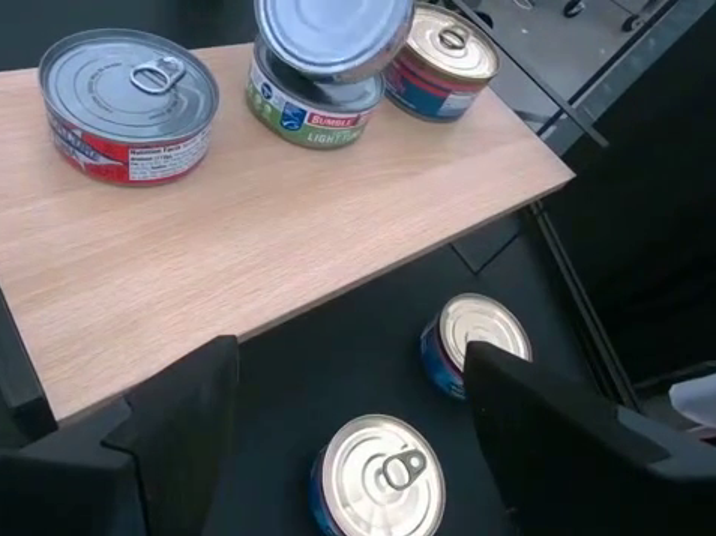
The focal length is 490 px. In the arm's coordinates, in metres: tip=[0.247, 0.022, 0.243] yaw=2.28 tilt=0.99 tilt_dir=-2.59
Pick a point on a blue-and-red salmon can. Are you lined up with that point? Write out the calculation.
Blue-and-red salmon can: pixel (443, 68)
Where the gripper would land if lowered vertically: (233, 522)
Offset right in the picture ~ 0.099 m
Offset up in the picture ~ 0.256 m
Picture right, in the arm's axes = (cos(yaw), sin(yaw)) = (cos(2.28), sin(2.28)) = (-0.651, 0.759)
Picture up, in the arm's axes = (-sin(yaw), cos(yaw)) = (-0.759, -0.651)
Move = offset right * picture right + offset up * picture up = 0.099 * (-0.651, 0.759) + 0.256 * (-0.759, -0.651) = (-0.259, -0.092) m
Goal = tip + move = (0.247, 0.022) + (-0.259, -0.092) = (-0.012, -0.070) m
Length of the move = sqrt((-0.259)**2 + (-0.092)**2) = 0.275 m
Lined up (within 0.02 m)? 0.275 >= 0.02, so no
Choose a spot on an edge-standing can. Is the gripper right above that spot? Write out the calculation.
Edge-standing can: pixel (473, 320)
Where the gripper would land if lowered vertically: (233, 522)
Offset right in the picture ~ 0.183 m
Offset up in the picture ~ 0.155 m
Picture right, in the arm's axes = (cos(yaw), sin(yaw)) = (cos(2.28), sin(2.28)) = (-0.651, 0.759)
Picture up, in the arm's axes = (-sin(yaw), cos(yaw)) = (-0.759, -0.651)
Move = offset right * picture right + offset up * picture up = 0.183 * (-0.651, 0.759) + 0.155 * (-0.759, -0.651) = (-0.237, 0.038) m
Goal = tip + move = (0.247, 0.022) + (-0.237, 0.038) = (0.010, 0.060) m
Length of the move = sqrt((-0.237)**2 + 0.038**2) = 0.240 m
Lined up (within 0.02 m)? 0.240 >= 0.02, so no
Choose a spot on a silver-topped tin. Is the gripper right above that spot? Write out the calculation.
Silver-topped tin: pixel (129, 89)
Where the gripper would land if lowered vertically: (233, 522)
Offset right in the picture ~ -0.089 m
Offset up in the picture ~ 0.171 m
Picture right, in the arm's axes = (cos(yaw), sin(yaw)) = (cos(2.28), sin(2.28)) = (-0.651, 0.759)
Picture up, in the arm's axes = (-sin(yaw), cos(yaw)) = (-0.759, -0.651)
Move = offset right * picture right + offset up * picture up = -0.089 * (-0.651, 0.759) + 0.171 * (-0.759, -0.651) = (-0.072, -0.179) m
Goal = tip + move = (0.247, 0.022) + (-0.072, -0.179) = (0.175, -0.157) m
Length of the move = sqrt((-0.072)**2 + (-0.179)**2) = 0.193 m
Lined up (within 0.02 m)? 0.193 >= 0.02, so no
